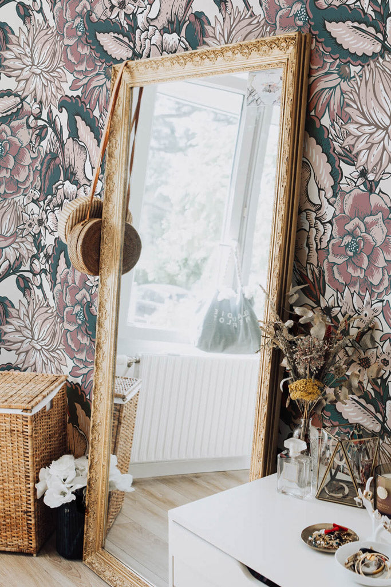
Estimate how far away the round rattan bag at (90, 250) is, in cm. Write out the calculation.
Endpoints: (67, 247), (141, 247)
Actual span ≈ 26.3 cm
Span in pixels = 141 − 67 = 74 px
Focal length ≈ 560 px
Depth = focal length × actual span ÷ span in pixels = 560 × 26.3 ÷ 74 = 199.0 cm
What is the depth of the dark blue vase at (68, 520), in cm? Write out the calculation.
Endpoints: (76, 490), (72, 560)
Actual span ≈ 25.7 cm
Span in pixels = √((76 − 72)² + (560 − 490)²) = 70 px
Depth = focal length × actual span ÷ span in pixels = 560 × 25.7 ÷ 70 = 205.6 cm
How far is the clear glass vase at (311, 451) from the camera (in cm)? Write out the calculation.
Endpoints: (295, 428), (315, 493)
Actual span ≈ 17.3 cm
Span in pixels = √((315 − 295)² + (493 − 428)²) = 68 px
Depth = focal length × actual span ÷ span in pixels = 560 × 17.3 ÷ 68 = 142.5 cm
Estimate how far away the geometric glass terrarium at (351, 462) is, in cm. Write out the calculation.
Endpoints: (361, 438), (351, 506)
Actual span ≈ 16.5 cm
Span in pixels = √((361 − 351)² + (506 − 438)²) = 69 px
Depth = focal length × actual span ÷ span in pixels = 560 × 16.5 ÷ 69 = 133.9 cm
